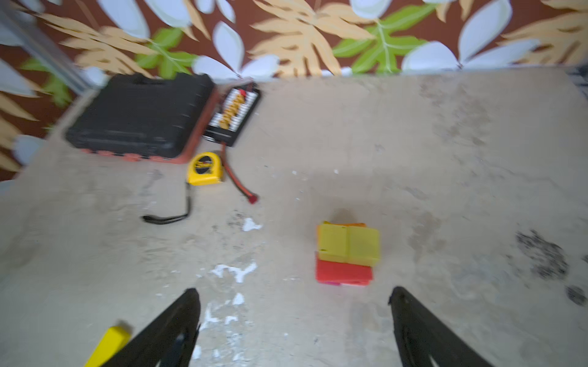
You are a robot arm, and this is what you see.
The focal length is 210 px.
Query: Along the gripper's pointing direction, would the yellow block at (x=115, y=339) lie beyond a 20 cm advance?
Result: no
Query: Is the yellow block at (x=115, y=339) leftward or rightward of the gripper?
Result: left
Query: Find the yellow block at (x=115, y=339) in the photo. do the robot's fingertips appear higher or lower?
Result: higher
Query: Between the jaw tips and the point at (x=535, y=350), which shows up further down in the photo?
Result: the point at (x=535, y=350)
